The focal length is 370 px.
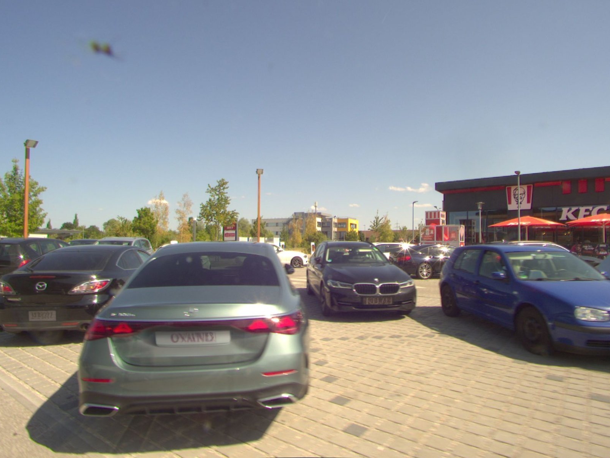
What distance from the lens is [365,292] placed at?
6.96 m

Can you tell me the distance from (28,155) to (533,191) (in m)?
34.4

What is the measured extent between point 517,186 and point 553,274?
1119 inches

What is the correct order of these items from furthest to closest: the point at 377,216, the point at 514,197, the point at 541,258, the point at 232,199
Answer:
the point at 377,216
the point at 514,197
the point at 232,199
the point at 541,258

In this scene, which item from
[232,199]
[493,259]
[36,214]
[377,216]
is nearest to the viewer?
[493,259]

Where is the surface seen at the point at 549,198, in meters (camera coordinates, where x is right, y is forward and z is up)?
(19.62, 30.12, 2.33)

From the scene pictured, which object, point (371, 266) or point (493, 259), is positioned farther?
point (371, 266)

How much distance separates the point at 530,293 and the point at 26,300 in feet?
23.3

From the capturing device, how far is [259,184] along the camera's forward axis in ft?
80.6

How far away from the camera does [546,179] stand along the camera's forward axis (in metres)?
29.1

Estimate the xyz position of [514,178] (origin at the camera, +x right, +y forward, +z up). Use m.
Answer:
(16.97, 30.41, 3.95)

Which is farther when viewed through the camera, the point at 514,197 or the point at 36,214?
the point at 514,197

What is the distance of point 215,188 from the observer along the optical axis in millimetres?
29067

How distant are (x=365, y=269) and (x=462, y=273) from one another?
182 cm

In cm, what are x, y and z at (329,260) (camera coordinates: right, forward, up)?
(57, 861, -71)

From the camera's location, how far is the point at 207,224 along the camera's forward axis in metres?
27.9

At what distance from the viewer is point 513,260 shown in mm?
6052

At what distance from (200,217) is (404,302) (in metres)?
23.8

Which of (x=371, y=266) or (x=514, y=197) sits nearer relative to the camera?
(x=371, y=266)

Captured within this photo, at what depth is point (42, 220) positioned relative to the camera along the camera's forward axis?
61.8ft

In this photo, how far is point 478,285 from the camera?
649 centimetres

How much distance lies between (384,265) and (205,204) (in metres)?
21.9

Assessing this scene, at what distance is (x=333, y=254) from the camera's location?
9.40 metres
